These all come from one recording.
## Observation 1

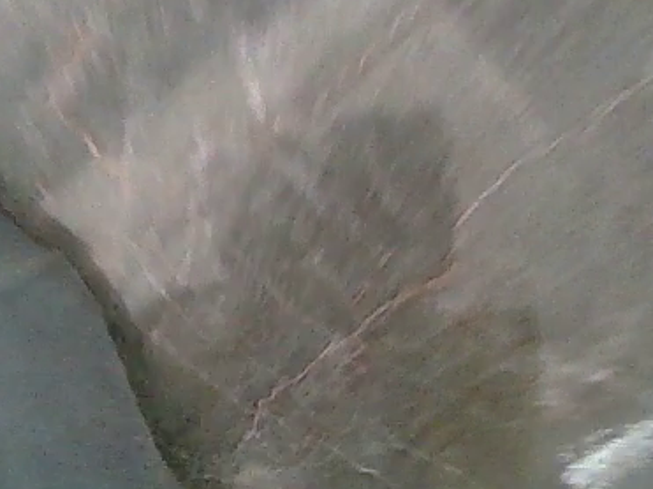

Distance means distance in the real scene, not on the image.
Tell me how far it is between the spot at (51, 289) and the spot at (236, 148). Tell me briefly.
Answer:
4.2 centimetres or so.
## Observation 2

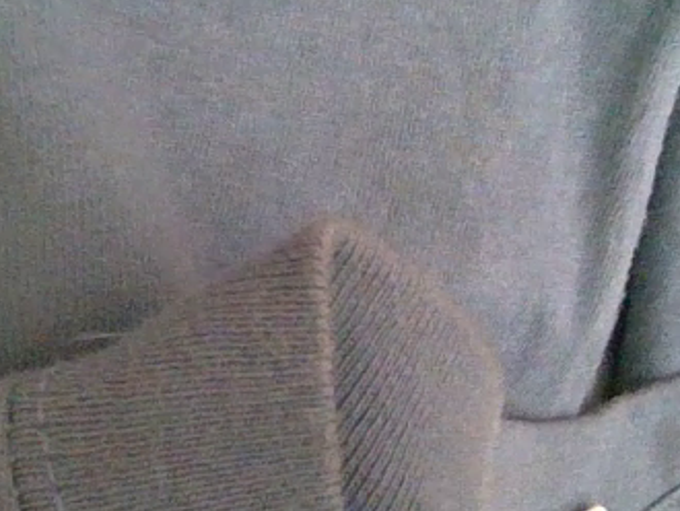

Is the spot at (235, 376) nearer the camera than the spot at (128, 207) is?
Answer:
yes
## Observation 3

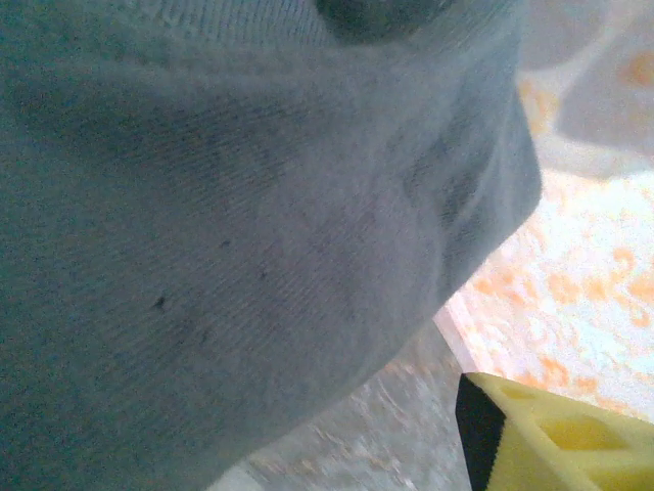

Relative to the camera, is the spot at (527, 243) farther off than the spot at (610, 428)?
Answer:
yes
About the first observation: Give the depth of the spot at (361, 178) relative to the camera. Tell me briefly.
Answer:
It's about 11.7 centimetres away.
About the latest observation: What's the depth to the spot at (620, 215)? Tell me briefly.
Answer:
11.5 centimetres.
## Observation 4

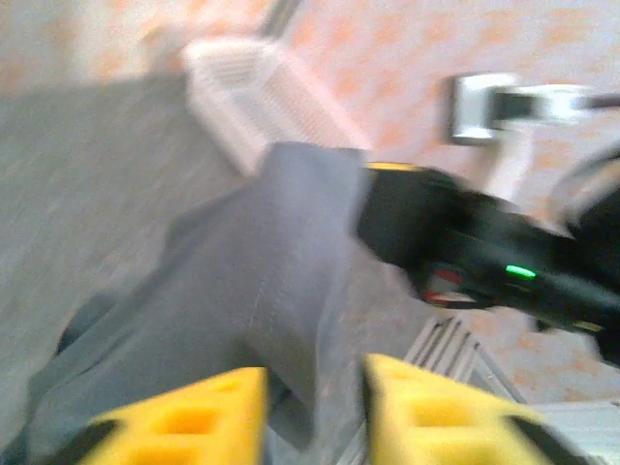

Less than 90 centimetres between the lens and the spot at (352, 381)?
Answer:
yes
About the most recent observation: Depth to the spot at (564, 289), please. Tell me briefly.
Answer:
22.3 centimetres from the camera.
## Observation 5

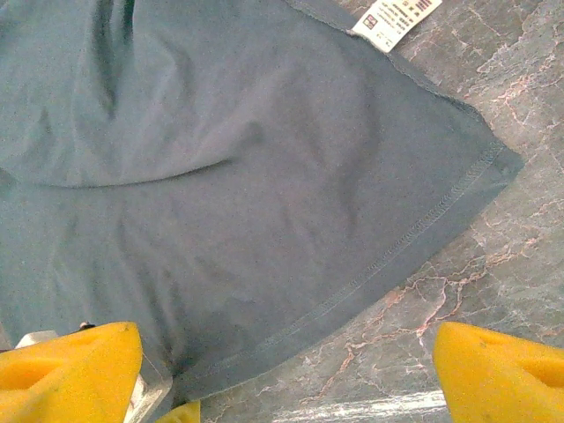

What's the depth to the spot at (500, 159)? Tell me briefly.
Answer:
Around 20.0 centimetres.
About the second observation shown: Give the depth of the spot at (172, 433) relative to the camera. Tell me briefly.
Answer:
Roughly 6.2 centimetres from the viewpoint.
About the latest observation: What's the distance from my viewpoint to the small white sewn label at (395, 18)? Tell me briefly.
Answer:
I'd estimate 22.6 centimetres.
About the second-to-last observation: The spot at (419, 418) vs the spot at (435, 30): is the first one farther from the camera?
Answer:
no
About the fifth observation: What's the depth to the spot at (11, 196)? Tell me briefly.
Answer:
About 40.3 centimetres.
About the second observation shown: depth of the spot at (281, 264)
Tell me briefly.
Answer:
6.9 centimetres, roughly.
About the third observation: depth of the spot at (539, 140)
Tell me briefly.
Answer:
Its depth is about 11.4 centimetres.
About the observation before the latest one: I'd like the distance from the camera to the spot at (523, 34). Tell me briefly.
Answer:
Its depth is about 57.2 centimetres.
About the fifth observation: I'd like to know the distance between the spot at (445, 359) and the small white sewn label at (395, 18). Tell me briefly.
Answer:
It comes to 21.7 centimetres.
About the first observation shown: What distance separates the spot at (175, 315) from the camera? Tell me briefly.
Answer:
12.0 centimetres, roughly.
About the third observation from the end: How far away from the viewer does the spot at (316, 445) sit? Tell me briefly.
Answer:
It's roughly 12.8 centimetres from the lens.
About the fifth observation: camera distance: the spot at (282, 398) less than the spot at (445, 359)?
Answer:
no
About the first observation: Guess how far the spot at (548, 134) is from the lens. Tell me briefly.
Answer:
It's about 11.4 centimetres away.
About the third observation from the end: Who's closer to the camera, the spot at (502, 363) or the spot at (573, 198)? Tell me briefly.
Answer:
Should be the spot at (573, 198).
